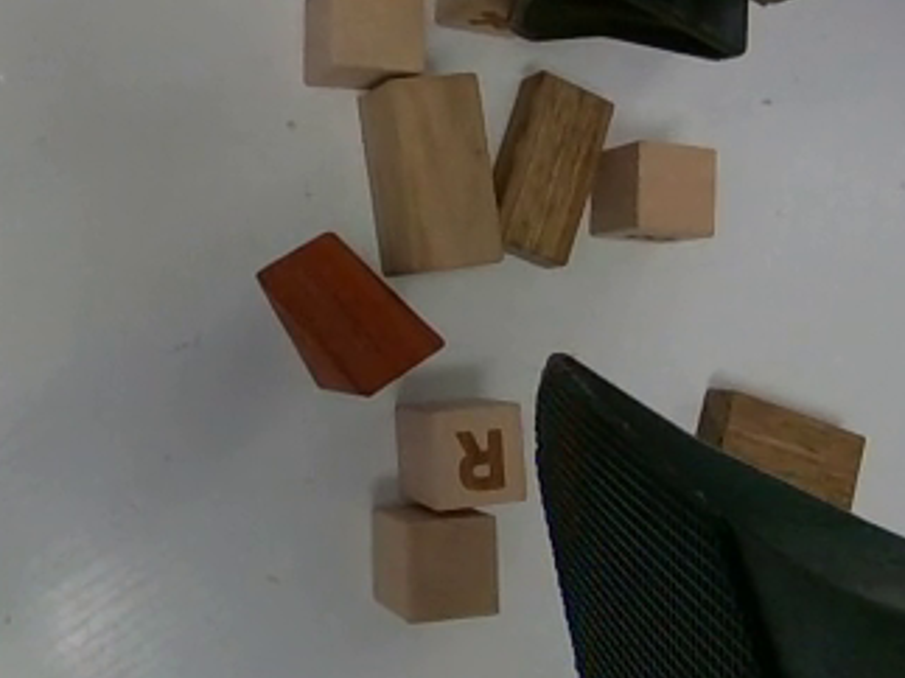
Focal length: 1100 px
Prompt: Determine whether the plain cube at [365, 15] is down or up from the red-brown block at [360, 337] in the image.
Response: up

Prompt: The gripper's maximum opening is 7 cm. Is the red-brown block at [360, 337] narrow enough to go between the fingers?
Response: Yep.

